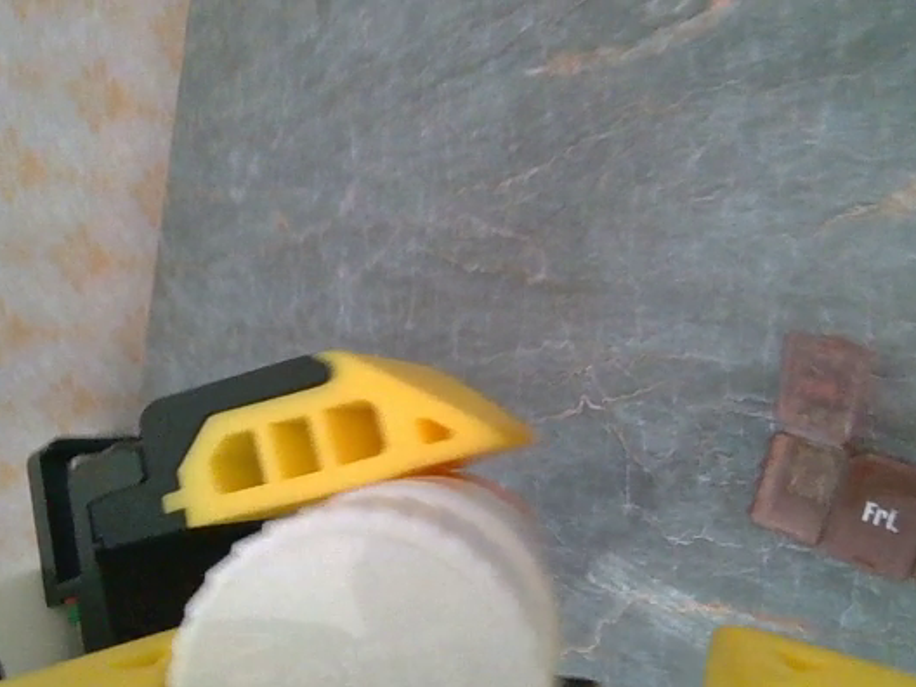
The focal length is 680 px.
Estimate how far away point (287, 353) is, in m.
0.48
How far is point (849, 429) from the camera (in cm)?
23.3
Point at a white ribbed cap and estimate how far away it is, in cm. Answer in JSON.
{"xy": [368, 651], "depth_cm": 6.7}
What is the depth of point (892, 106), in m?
0.24
